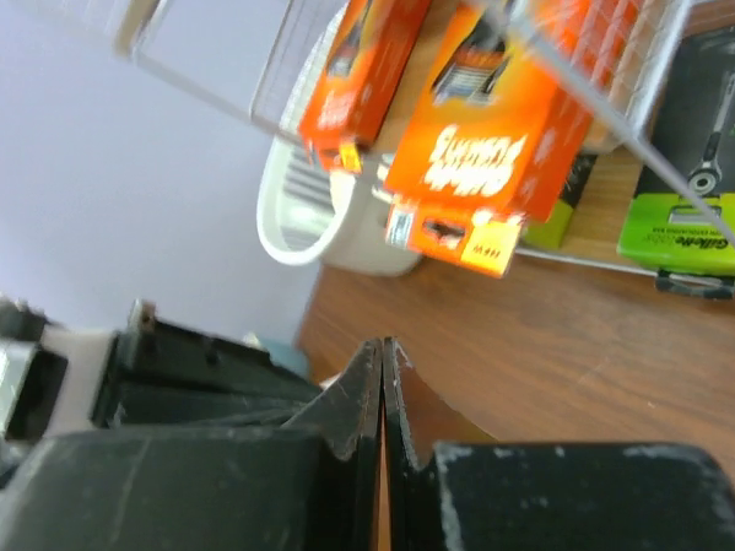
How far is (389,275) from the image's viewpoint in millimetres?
726

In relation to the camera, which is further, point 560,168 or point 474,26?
point 474,26

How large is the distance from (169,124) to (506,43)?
67.7 cm

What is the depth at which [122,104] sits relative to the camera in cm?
73.4

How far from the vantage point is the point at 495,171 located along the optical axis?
0.649 ft

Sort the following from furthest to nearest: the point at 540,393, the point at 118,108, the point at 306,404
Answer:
the point at 118,108, the point at 540,393, the point at 306,404

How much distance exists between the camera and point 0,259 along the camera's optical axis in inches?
27.86

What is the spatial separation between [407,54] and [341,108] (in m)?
0.060

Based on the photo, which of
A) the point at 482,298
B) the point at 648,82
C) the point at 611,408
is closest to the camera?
the point at 648,82

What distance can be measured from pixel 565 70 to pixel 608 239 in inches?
12.51

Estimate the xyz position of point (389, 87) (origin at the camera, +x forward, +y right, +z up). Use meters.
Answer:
(0.344, 0.016, 0.133)

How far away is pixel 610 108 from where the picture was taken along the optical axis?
17.5 cm

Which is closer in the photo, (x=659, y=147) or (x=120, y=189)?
(x=659, y=147)

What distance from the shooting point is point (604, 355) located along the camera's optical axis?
0.421 m

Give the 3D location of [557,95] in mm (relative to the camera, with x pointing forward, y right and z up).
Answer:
(185, 74, 70)

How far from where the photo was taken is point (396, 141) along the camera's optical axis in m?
0.324

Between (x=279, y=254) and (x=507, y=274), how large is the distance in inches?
12.04

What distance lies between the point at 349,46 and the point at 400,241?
0.688 ft

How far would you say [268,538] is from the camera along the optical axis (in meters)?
0.029

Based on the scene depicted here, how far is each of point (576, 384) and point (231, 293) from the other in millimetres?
632

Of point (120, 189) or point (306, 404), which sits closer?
point (306, 404)

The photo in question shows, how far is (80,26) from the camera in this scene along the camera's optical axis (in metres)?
0.677

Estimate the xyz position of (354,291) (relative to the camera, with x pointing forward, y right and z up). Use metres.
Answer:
(0.797, -0.022, -0.027)
